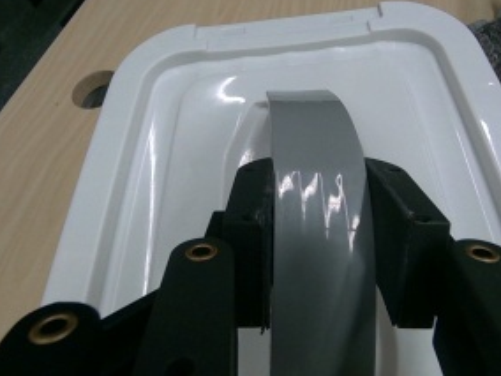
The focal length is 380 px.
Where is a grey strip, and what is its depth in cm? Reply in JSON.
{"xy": [323, 251], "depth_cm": 8.5}
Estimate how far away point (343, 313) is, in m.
0.082
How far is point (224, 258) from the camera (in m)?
0.068
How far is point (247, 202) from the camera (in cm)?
8.2
